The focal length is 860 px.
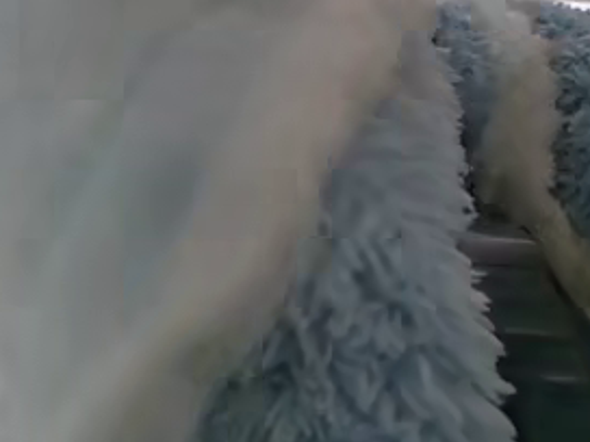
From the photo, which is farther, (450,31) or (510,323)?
(450,31)

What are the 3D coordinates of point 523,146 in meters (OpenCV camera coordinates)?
(0.025, -0.008, 0.095)

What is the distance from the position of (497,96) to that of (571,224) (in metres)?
0.016

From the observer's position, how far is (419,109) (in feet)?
0.230

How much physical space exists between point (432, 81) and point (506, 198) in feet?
0.081

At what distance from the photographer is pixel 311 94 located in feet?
0.216

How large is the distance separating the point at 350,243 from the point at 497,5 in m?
0.052

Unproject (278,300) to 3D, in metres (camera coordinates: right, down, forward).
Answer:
(-0.001, 0.006, 0.064)

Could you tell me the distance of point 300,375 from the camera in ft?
0.204

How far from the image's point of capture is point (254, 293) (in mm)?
63

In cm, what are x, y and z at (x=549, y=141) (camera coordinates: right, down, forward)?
(2.8, -0.9, 9.6)

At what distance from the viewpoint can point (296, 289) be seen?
6.3cm

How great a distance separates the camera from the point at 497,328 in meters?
0.066

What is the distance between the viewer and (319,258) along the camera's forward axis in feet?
0.208

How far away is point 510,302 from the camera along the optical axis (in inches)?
2.72

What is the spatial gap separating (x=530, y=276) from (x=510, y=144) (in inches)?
1.01

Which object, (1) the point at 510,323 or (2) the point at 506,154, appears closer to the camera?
(1) the point at 510,323

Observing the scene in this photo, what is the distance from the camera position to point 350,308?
6.2 centimetres
